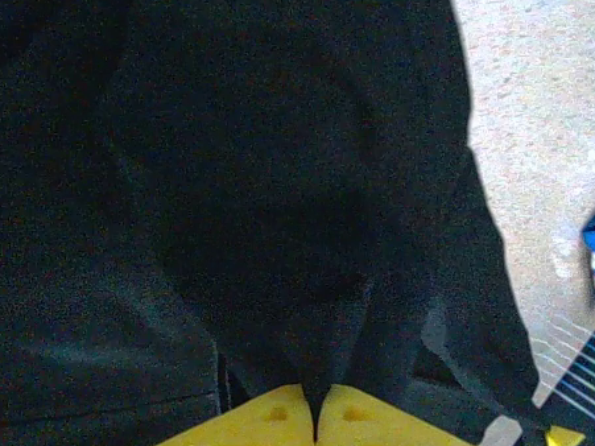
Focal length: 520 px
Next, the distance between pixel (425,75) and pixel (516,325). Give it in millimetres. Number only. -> 340
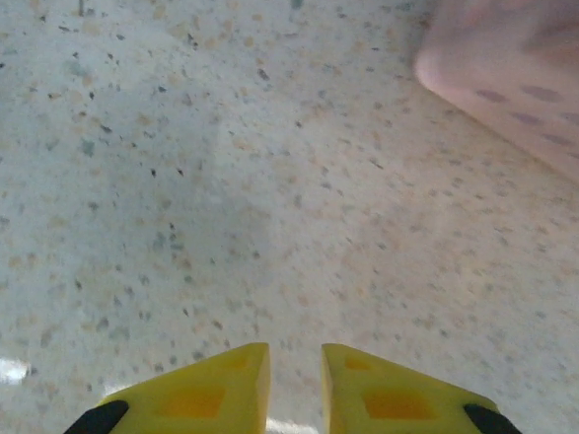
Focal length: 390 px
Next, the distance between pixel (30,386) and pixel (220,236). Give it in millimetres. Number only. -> 68
